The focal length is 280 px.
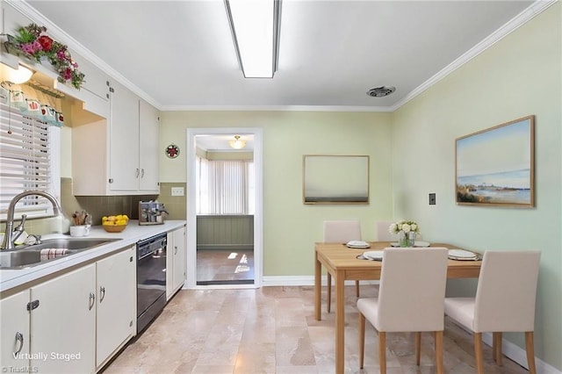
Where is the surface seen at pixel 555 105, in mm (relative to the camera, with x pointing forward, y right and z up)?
(1749, 1713, 507)

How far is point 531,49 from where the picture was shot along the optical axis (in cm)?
190

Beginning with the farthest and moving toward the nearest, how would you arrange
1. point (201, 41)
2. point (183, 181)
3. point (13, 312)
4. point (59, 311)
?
point (183, 181) → point (201, 41) → point (59, 311) → point (13, 312)

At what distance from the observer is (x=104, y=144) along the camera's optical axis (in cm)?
257

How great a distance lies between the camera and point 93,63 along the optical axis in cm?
243

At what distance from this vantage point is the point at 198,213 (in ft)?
20.5

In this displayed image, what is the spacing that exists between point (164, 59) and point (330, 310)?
3.01 m

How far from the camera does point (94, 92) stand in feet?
7.88

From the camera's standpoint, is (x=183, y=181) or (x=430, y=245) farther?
(x=183, y=181)

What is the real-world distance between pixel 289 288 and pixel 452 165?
8.01 feet

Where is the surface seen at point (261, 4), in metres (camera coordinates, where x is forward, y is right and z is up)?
(1.64, -0.12, 1.07)

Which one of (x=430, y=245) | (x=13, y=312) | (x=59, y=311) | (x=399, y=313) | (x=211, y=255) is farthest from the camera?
(x=211, y=255)

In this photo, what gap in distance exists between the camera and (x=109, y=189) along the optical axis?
103 inches

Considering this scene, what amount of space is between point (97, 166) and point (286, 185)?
7.24 feet

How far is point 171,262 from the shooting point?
325 cm

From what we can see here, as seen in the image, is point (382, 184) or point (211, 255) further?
point (211, 255)

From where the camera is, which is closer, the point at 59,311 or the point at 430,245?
the point at 59,311

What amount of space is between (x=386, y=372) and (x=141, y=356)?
1856 mm

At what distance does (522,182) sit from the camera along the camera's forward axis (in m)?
1.96

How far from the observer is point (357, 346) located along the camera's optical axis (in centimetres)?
235

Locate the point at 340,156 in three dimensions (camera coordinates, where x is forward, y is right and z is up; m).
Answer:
(3.91, 0.83, 0.42)

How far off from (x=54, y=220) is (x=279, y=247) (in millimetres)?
2480

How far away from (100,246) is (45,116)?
3.46 ft
